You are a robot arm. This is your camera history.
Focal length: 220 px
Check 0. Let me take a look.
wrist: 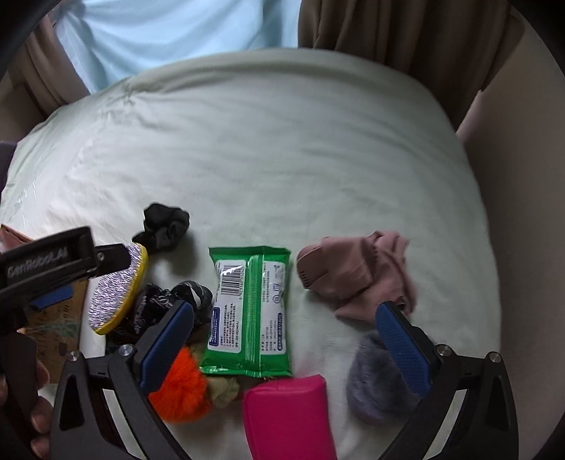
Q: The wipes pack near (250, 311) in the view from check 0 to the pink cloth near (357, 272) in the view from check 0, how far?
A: 8.8 cm.
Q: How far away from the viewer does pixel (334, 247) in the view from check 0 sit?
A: 15.1 cm.
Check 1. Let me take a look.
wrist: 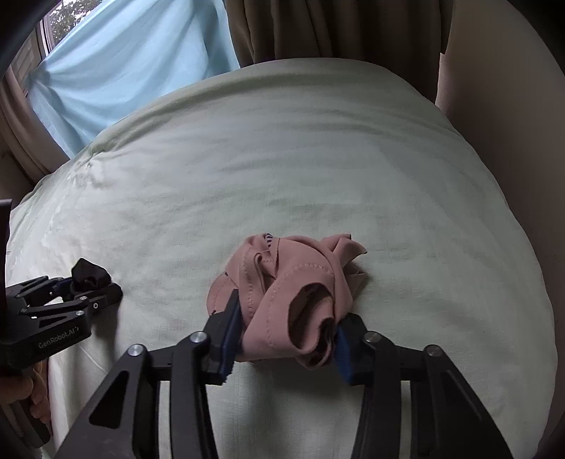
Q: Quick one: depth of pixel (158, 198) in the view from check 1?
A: 20.5 cm.
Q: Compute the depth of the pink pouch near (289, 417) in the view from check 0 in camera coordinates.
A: 11.4 cm.
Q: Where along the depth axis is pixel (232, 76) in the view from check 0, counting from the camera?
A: 33.8 cm.
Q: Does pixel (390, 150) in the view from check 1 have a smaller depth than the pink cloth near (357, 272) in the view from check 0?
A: No.
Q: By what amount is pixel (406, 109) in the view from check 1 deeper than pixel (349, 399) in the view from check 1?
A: 13.8 cm.
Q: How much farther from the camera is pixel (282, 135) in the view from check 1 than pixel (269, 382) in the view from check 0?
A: 7.9 cm.
